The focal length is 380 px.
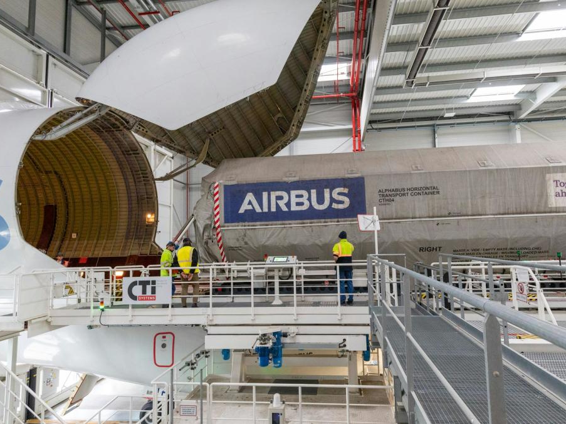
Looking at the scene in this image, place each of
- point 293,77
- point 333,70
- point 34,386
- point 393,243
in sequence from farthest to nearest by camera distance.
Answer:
1. point 333,70
2. point 34,386
3. point 293,77
4. point 393,243

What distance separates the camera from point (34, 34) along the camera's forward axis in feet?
53.6

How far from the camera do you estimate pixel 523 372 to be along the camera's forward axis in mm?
3701

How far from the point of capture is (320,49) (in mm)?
11365

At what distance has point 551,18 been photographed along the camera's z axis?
14.6 meters

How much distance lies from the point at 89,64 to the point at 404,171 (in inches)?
715

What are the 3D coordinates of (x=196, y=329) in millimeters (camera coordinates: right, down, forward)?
(-2055, 2787, 9059)

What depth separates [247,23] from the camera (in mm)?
9055

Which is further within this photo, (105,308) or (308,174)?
(308,174)

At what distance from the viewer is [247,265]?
29.1 feet

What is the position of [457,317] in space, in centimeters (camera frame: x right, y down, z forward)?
(283, 171, 615)

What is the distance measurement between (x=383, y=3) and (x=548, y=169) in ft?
23.8

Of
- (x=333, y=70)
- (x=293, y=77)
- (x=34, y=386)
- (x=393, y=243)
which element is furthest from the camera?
(x=333, y=70)

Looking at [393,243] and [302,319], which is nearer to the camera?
[302,319]

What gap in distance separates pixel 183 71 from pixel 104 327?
6423mm

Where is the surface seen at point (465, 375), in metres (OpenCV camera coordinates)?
(1.82, 1.63, 3.78)

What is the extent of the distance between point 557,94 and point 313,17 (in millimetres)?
19142

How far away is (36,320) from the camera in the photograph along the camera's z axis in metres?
8.39

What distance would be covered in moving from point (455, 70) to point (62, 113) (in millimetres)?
17608

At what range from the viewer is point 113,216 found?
14074mm

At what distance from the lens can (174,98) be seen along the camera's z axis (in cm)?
902

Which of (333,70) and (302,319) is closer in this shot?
(302,319)

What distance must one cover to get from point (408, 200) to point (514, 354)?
688cm
